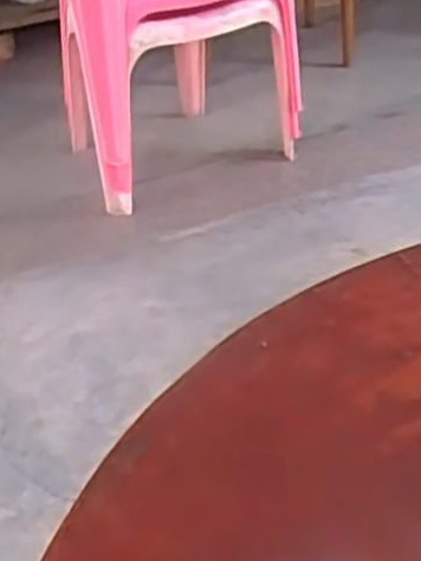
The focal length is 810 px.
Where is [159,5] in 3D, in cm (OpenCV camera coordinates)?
(-9.5, -50.9, 147.9)

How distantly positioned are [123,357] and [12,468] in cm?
25.2

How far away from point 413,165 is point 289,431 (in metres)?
1.380

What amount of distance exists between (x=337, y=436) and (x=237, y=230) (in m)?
1.151

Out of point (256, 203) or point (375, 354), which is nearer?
point (375, 354)

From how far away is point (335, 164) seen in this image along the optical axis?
178.6cm

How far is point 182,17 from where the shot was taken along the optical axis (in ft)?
4.893

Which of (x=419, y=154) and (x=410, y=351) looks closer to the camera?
(x=410, y=351)

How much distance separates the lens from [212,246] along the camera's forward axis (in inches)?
61.40

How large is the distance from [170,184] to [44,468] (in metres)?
0.827

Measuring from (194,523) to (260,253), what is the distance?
1.130 metres

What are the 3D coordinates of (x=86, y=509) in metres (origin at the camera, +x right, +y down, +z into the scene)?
(-0.063, 0.116, 0.416)

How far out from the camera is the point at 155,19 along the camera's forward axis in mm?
1472

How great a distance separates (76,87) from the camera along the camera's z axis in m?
1.825

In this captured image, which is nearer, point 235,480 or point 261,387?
point 235,480

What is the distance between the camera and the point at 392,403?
0.471 meters

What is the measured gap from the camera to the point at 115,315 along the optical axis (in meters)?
1.407

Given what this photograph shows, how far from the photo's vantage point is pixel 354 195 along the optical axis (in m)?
1.664

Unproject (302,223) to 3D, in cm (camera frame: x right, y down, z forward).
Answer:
(18.1, -11.3, 161.6)

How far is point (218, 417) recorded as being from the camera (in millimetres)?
468

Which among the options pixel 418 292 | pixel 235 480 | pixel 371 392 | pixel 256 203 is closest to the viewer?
pixel 235 480

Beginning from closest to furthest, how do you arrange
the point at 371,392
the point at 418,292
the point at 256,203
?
1. the point at 371,392
2. the point at 418,292
3. the point at 256,203

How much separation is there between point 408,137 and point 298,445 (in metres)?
1.503
